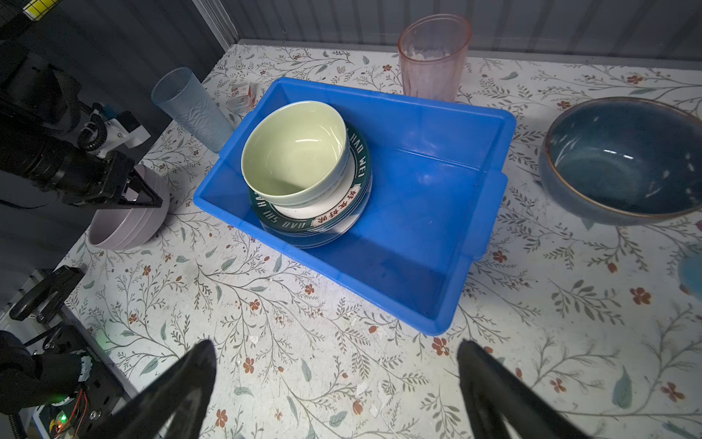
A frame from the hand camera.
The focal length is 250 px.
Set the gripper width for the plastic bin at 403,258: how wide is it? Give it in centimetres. 23.7 centimeters
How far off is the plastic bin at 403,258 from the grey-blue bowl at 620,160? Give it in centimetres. 28.6 centimeters
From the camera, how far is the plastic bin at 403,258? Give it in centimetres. 33.1 centimeters
